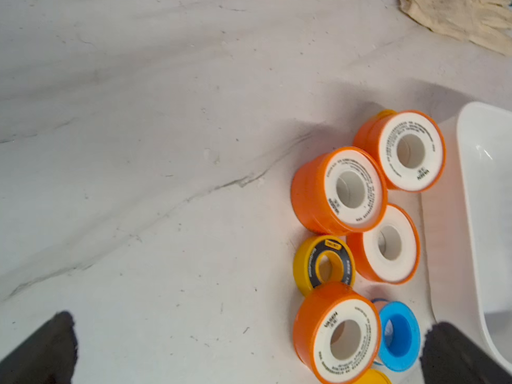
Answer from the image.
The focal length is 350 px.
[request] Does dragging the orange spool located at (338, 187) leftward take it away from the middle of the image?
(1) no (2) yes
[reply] (1)
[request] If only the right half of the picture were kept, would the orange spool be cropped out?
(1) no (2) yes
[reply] (1)
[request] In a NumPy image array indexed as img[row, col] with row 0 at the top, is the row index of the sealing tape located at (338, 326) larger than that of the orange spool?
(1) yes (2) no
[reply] (1)
